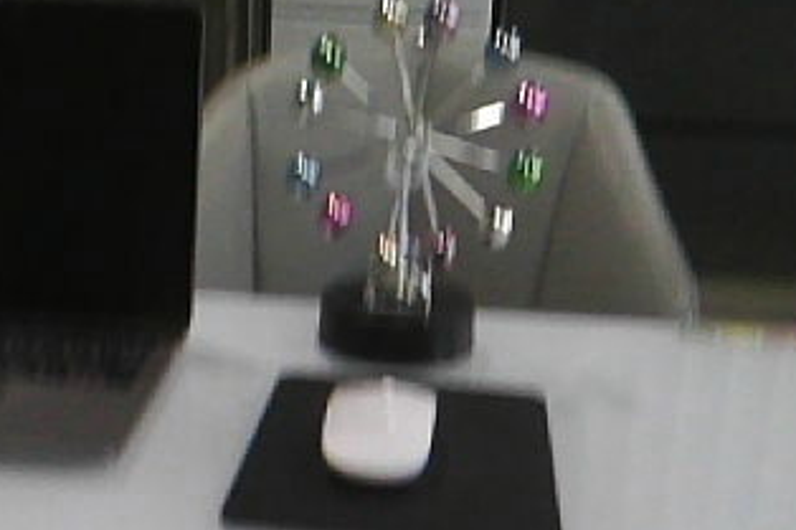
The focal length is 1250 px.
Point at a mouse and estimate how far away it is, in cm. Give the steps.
Position in the image: (381, 417)
Endpoints: (323, 422), (431, 437)
Span in pixels = sqrt((431 - 323)**2 + (437 - 422)**2) = 109 px
True span ~ 5.7 cm
Depth = focal length * true span / span in pixels = 1250 * 5.7 / 109 = 65.4 cm
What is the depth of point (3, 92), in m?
0.827
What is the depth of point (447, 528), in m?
0.589
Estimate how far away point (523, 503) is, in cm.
61.4
